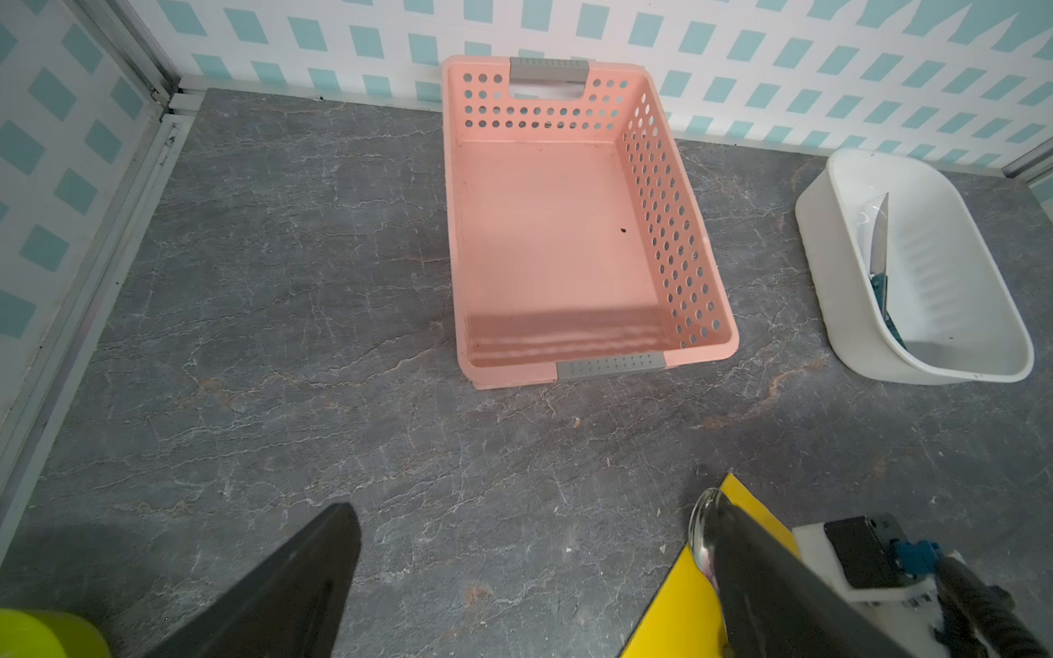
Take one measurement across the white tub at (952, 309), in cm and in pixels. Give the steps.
Actual size ≈ 24.5 cm
Edges: (842, 150), (949, 382)
Size in the image = √((949 - 842)² + (382 - 150)²) = 255 px
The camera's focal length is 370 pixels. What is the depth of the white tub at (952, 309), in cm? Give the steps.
Distance from the camera = focal length · actual size / size in the image = 370 · 24.5 / 255 = 35.5 cm
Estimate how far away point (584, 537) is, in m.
0.289
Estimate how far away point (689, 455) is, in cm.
32.5
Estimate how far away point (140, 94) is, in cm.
40.7
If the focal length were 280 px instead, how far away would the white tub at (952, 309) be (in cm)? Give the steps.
Distance from the camera = focal length · actual size / size in the image = 280 · 24.5 / 255 = 26.9 cm
